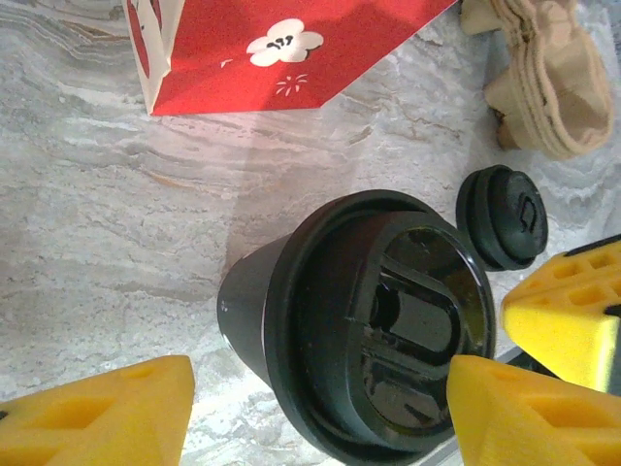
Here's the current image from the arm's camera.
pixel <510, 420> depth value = 0.065 m
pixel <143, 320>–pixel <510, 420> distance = 0.171 m
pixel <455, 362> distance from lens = 0.089 m
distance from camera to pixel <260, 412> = 0.212 m
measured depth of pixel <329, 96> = 0.238 m
